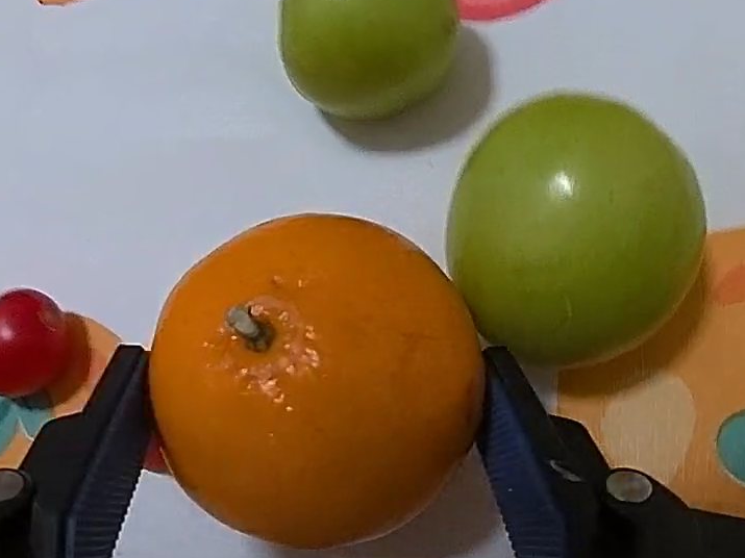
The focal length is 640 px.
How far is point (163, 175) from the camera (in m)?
0.206
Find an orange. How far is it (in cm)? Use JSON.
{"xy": [315, 360], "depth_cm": 9.1}
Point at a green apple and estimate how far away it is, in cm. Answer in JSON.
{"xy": [575, 233], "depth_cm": 10.5}
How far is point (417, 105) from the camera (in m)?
0.186
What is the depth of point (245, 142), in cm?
20.1
